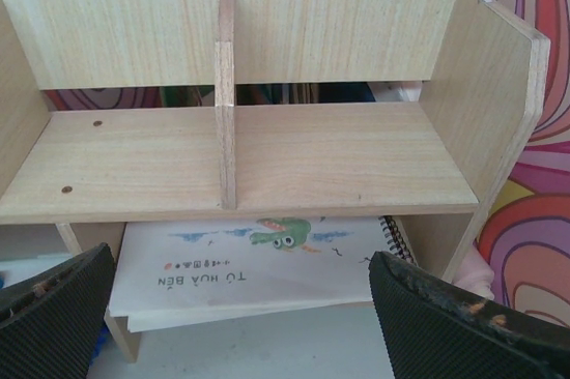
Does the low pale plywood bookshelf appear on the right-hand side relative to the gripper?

Yes.

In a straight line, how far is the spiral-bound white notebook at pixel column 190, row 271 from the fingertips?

About 0.264m.

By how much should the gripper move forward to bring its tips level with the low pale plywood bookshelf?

About 0.166m.

